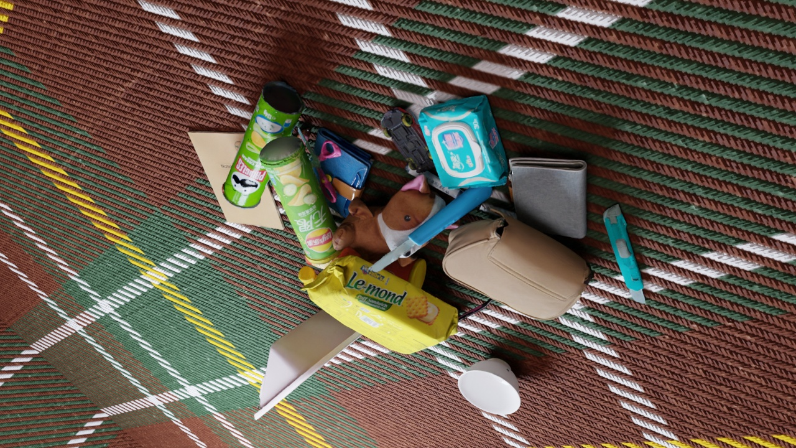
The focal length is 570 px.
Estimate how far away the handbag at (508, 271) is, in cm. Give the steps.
Opposite edges: (450, 232), (580, 296)
Physical size parallel to the image plane ≈ 21.2 cm
Size in pixels = √((580 - 450)² + (296 - 232)²) = 145 px
Distance from the camera = focal length · physical size / size in pixels = 570 · 21.2 / 145 = 83.3 cm
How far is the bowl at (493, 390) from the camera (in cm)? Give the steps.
Opposite edges: (458, 386), (519, 386)
Physical size parallel to the image plane ≈ 11.3 cm
Size in pixels = 519 - 458 = 61 px
Distance from the camera = focal length · physical size / size in pixels = 570 · 11.3 / 61 = 105.6 cm
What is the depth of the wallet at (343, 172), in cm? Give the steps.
Opposite edges: (341, 137), (341, 217)
Physical size parallel to the image plane ≈ 13.1 cm
Size in pixels = 217 - 137 = 80 px
Distance from the camera = focal length · physical size / size in pixels = 570 · 13.1 / 80 = 93.3 cm
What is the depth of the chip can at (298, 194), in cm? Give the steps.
Opposite edges: (275, 138), (332, 260)
Physical size parallel to the image plane ≈ 21.6 cm
Size in pixels = √((332 - 275)² + (260 - 138)²) = 135 px
Distance from the camera = focal length · physical size / size in pixels = 570 · 21.6 / 135 = 91.2 cm
